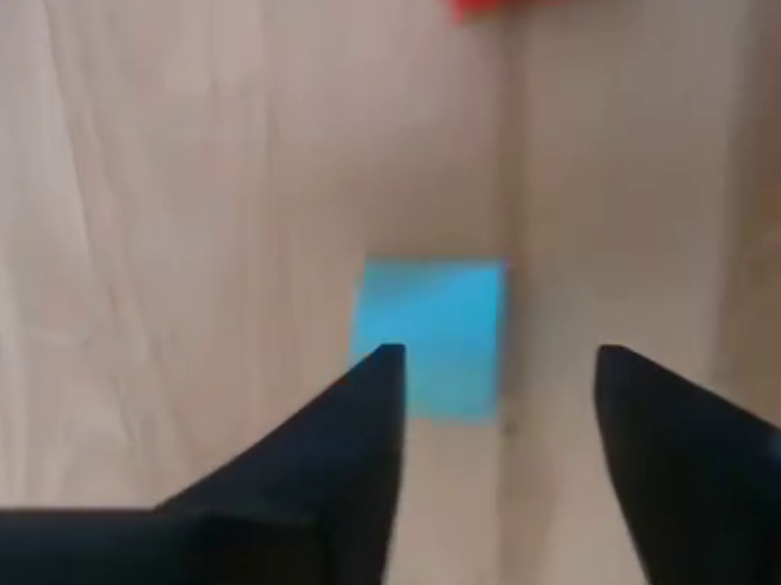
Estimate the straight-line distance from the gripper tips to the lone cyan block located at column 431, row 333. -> Approx. 3.0 centimeters.
